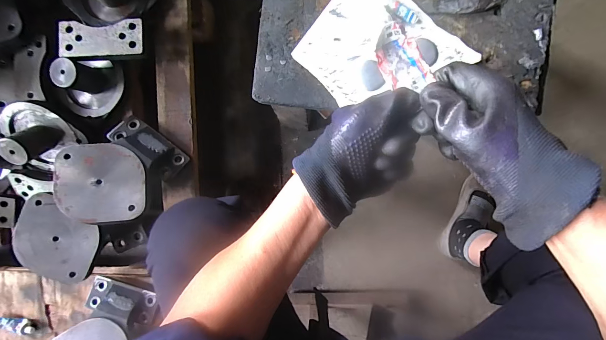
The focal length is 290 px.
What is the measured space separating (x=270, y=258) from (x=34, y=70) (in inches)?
21.25

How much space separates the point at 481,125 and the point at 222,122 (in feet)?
1.87

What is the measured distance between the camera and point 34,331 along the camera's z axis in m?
0.58

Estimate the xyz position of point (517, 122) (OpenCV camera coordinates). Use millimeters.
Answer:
(143, -32, 194)

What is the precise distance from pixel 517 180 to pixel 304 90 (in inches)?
9.62

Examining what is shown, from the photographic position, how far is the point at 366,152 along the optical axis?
232 millimetres

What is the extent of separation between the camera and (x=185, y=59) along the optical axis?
52.6 cm

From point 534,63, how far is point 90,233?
0.68 m

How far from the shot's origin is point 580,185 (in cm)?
18.0

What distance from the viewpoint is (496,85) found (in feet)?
0.68

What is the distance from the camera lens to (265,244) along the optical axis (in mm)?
241

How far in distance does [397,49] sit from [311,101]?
13.5cm

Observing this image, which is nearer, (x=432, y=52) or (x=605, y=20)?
(x=432, y=52)

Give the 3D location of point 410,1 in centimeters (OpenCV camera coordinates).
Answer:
(12.4, -19.5, 33.7)

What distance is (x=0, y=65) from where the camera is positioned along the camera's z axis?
48.1 cm

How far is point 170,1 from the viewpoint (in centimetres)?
53.5

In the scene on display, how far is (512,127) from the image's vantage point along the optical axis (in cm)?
19.3

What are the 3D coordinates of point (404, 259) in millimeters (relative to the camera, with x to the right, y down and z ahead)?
(236, 208, 679)

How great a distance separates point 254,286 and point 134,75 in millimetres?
472

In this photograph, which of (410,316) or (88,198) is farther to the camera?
(410,316)

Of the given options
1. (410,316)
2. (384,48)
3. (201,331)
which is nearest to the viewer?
(201,331)

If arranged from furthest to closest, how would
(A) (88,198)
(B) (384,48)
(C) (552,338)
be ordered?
(A) (88,198)
(C) (552,338)
(B) (384,48)
